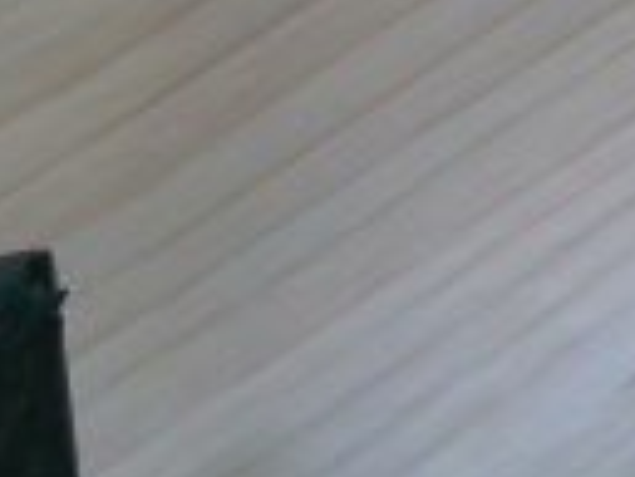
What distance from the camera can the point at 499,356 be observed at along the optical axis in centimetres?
12.9

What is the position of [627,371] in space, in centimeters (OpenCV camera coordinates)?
(3.8, 1.6, 12.6)

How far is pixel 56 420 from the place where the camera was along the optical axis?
9.4cm

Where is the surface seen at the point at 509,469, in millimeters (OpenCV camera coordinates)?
(23, 27, 123)

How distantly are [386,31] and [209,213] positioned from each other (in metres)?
0.036

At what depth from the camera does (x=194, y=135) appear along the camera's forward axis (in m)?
0.149

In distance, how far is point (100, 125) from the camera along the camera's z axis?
0.151 m

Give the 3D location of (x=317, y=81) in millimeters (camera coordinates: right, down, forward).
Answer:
(0, -22, 150)

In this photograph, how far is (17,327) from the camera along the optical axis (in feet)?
0.283

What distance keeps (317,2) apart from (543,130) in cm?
3.9

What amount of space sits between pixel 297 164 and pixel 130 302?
2.8cm

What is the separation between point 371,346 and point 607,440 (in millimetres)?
31

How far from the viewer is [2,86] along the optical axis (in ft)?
0.514

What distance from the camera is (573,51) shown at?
0.146m

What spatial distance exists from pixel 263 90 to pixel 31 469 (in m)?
0.074

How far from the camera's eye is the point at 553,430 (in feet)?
0.408

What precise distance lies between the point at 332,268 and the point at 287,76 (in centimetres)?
3.0

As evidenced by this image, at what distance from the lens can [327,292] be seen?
13.6 cm
